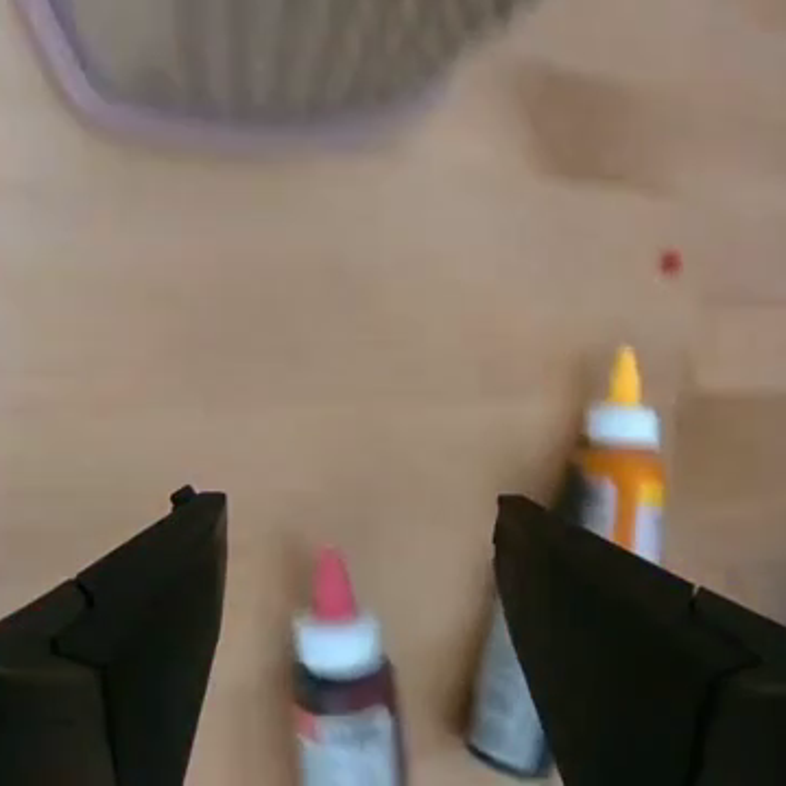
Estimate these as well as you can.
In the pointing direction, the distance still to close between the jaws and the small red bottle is 89 mm.
